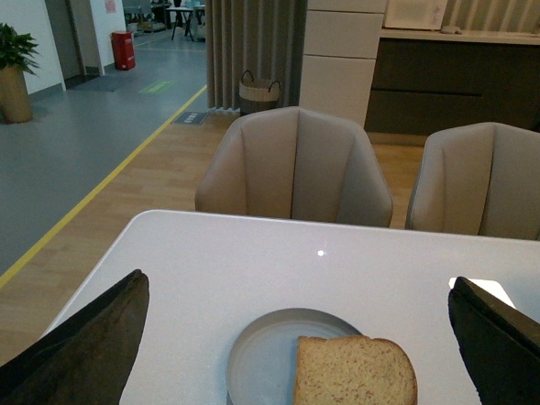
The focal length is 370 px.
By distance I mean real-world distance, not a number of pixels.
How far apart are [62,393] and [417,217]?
0.855 m

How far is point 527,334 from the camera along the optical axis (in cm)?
7.5

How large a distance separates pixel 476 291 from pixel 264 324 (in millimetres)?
466

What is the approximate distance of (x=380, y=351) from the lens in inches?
17.86

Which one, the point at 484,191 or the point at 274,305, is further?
the point at 484,191

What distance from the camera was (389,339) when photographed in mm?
515

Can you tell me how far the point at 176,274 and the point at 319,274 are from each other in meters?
0.255

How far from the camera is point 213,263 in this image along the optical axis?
678 mm

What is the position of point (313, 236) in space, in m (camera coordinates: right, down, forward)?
(0.090, 0.072, 0.767)

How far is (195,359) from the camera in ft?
1.590

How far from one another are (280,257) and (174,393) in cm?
31.8

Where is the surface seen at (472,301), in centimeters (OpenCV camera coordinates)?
(5.0, 2.4, 8.9)

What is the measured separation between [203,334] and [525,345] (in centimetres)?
50.0

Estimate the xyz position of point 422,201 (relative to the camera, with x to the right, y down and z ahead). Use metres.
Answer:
(0.350, -0.003, 0.844)

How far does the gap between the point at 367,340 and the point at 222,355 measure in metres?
0.194

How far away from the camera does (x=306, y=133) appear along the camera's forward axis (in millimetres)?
932

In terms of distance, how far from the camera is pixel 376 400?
0.398 metres

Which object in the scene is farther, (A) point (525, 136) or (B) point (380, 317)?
(A) point (525, 136)

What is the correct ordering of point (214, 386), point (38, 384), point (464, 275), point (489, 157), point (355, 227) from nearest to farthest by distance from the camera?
point (38, 384), point (214, 386), point (464, 275), point (355, 227), point (489, 157)

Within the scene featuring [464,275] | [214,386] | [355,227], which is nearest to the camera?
[214,386]

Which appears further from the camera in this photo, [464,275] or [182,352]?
[464,275]

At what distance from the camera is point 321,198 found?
0.949 meters

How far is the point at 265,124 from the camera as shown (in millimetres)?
920
